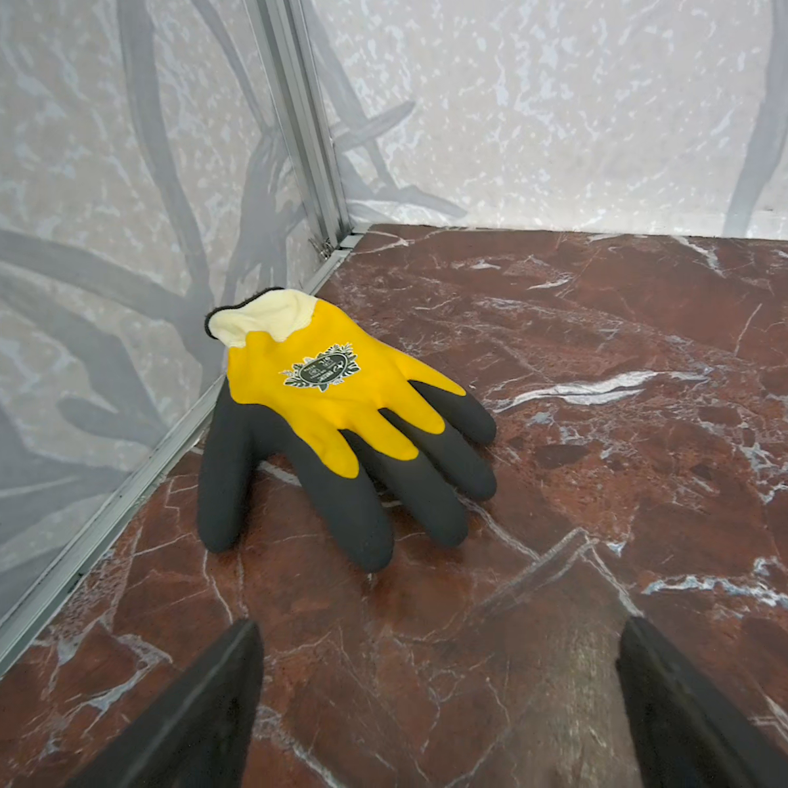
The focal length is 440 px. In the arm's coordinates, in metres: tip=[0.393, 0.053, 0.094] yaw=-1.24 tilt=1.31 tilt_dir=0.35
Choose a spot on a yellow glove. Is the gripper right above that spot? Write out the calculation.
Yellow glove: at (327, 398)
Spot straight below the gripper: (463, 751)
Offset right in the picture ≈ -0.061 m
Offset up in the picture ≈ 0.136 m
Picture right, in the arm's axes = (cos(yaw), sin(yaw)) = (cos(-1.24), sin(-1.24)) = (0.325, -0.946)
Picture up, in the arm's axes = (-sin(yaw), cos(yaw)) = (0.946, 0.325)
Move = offset right × picture right + offset up × picture up = -0.061 × (0.325, -0.946) + 0.136 × (0.946, 0.325) = (0.109, 0.102) m
New position = tip + move = (0.393, 0.053) + (0.109, 0.102) = (0.502, 0.155) m
Length of the move = √(0.109² + 0.102²) = 0.149 m
Lined up (within 0.02 m)? 0.149 ≥ 0.02, so no
